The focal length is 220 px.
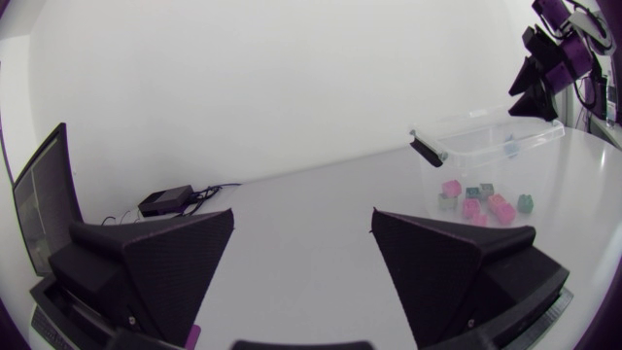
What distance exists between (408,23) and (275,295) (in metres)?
0.817

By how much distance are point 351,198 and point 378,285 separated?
261 mm

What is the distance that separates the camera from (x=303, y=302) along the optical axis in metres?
0.278

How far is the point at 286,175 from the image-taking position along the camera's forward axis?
76.0 centimetres

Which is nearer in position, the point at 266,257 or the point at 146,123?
the point at 266,257

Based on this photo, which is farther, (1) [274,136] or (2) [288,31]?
(1) [274,136]

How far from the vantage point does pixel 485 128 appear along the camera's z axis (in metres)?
0.338

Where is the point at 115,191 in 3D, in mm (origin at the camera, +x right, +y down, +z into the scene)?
(-1013, 176, 869)

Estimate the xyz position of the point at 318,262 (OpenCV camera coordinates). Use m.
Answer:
(0.029, 0.182, 0.353)

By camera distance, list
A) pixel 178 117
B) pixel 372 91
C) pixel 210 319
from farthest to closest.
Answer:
1. pixel 178 117
2. pixel 372 91
3. pixel 210 319

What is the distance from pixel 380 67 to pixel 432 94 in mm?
215

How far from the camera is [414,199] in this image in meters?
0.436

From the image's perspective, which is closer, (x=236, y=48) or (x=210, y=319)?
(x=210, y=319)

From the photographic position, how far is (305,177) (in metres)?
0.704

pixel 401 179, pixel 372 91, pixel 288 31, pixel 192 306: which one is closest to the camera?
pixel 192 306

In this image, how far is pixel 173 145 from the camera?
75.9 cm

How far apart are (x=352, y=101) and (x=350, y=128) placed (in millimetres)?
90

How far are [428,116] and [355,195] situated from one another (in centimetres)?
41.8

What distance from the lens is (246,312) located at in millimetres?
276

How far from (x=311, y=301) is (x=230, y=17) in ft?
2.585

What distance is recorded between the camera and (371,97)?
666 mm

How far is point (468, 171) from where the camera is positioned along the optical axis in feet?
0.761

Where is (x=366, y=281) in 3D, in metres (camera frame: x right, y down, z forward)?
(0.098, 0.185, 0.285)
